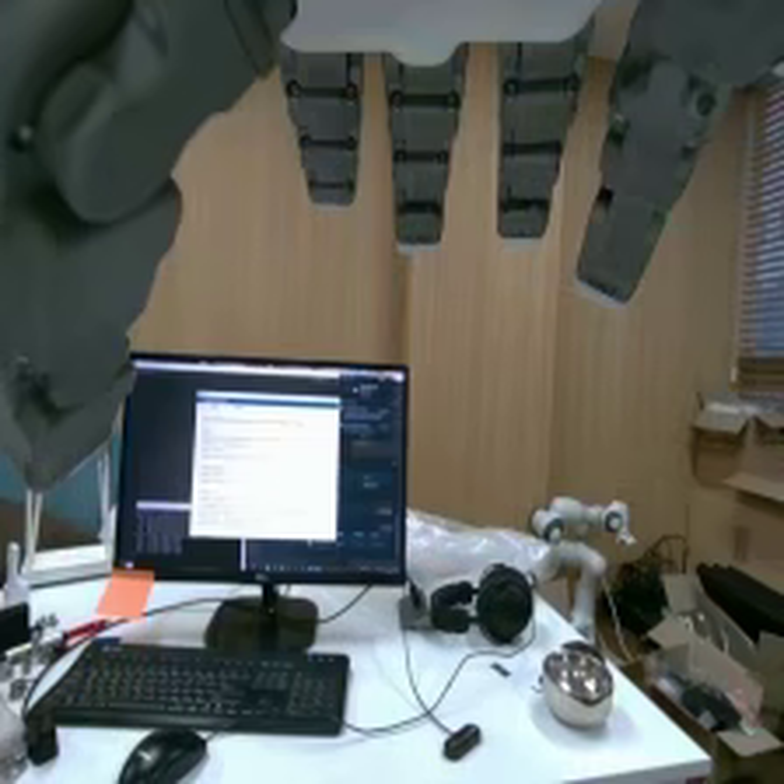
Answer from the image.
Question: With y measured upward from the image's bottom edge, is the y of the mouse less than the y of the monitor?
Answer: yes

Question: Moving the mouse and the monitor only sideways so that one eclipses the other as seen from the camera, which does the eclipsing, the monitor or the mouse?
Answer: the mouse

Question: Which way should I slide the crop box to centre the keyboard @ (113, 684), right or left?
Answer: left

